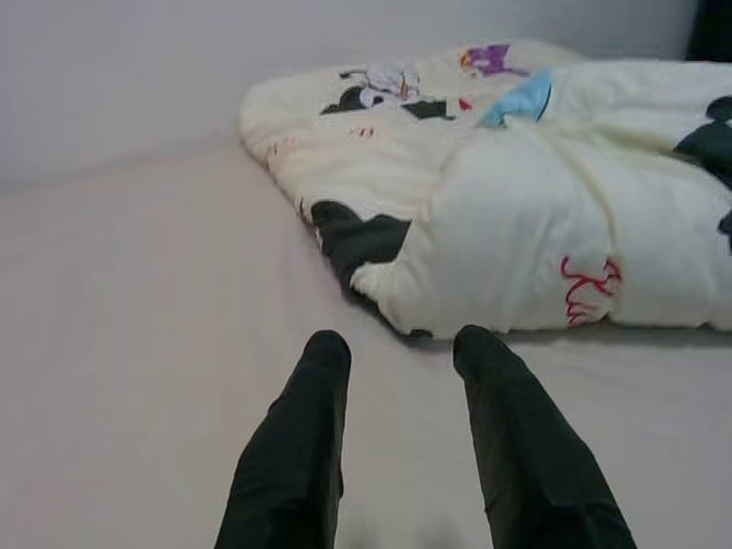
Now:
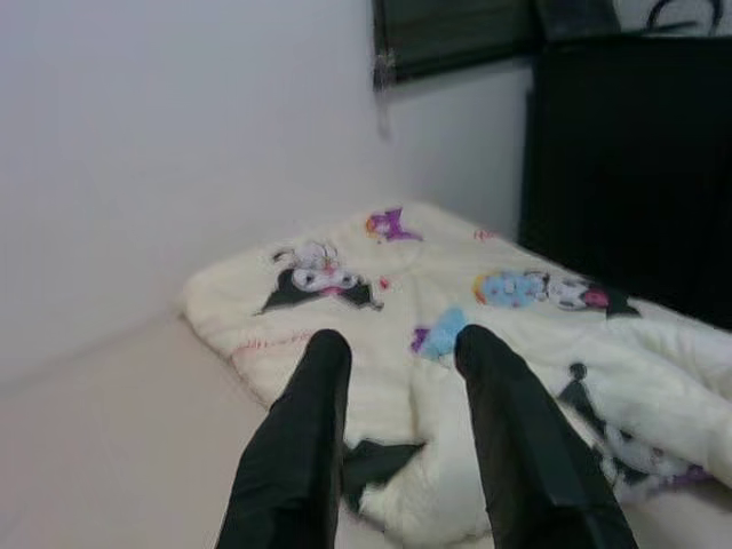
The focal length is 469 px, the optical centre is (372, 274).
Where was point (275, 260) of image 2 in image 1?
[342, 77]
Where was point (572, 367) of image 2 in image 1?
[711, 108]
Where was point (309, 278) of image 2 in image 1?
[378, 98]
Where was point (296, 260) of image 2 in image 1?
[368, 80]
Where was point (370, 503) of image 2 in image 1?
[362, 273]
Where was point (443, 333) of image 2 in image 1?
[516, 96]
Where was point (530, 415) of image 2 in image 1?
on the gripper
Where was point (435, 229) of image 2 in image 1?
[548, 66]
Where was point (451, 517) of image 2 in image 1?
[461, 277]
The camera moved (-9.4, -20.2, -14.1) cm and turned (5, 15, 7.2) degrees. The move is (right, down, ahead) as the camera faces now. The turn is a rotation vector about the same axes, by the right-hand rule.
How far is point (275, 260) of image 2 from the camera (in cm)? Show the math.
Same point in image 1: (342, 77)
Lens distortion: small
With the camera's turn undone = (342, 77) rotated by (-5, -15, -7.2) degrees = (194, 127)
Disparity in y = 127 - 260 = -133 px
Pixels from centre = 127 - 274 = -147 px
Depth = (focal length * move down - pixels from centre * move ahead) / disparity = (469 * (-20.2) - (-147) * (-14.1)) / (-133) = (-9473.8 - 2072.7) / (-133) = -11546.5 / (-133) = 86.8 cm
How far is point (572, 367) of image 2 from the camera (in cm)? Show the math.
Same point in image 1: (711, 108)
Lens distortion: small
With the camera's turn undone = (711, 108) rotated by (-5, -15, -7.2) degrees = (528, 143)
Disparity in y = 143 - 367 = -224 px
Pixels from centre = 143 - 274 = -131 px
Depth = (focal length * move down - pixels from centre * move ahead) / disparity = (469 * (-20.2) - (-131) * (-14.1)) / (-224) = (-9473.8 - 1847.1) / (-224) = -11320.9 / (-224) = 50.5 cm
